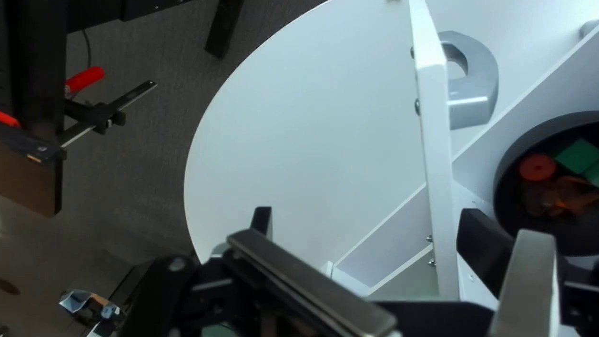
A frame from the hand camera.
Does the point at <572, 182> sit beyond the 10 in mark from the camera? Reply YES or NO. YES
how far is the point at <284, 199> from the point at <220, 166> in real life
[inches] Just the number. 5.1
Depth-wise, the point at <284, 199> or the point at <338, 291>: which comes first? point at <338, 291>
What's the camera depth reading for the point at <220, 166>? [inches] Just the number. 24.6
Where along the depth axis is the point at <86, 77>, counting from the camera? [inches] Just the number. 22.0
